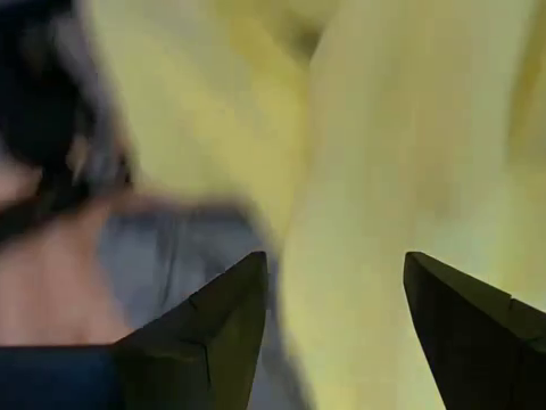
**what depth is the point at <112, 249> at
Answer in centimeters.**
49.4 cm

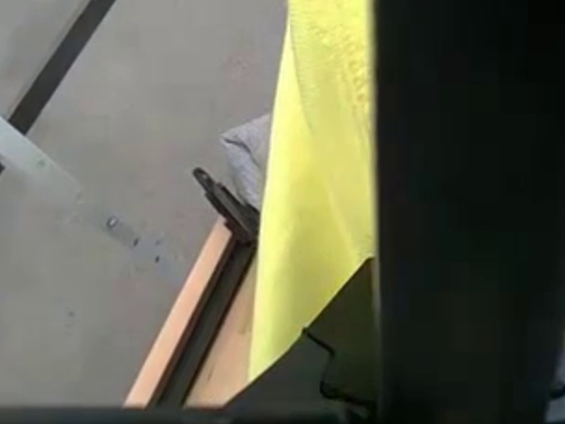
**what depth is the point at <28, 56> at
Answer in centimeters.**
169.6 cm

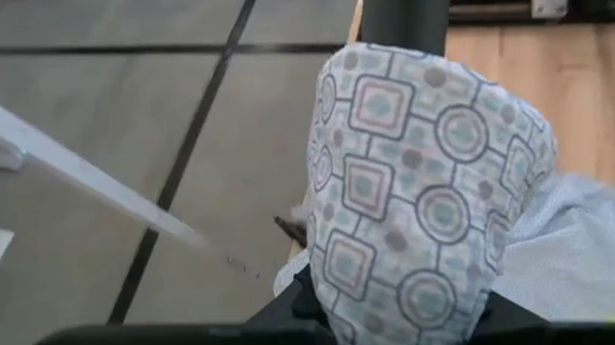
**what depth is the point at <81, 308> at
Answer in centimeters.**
156.9 cm

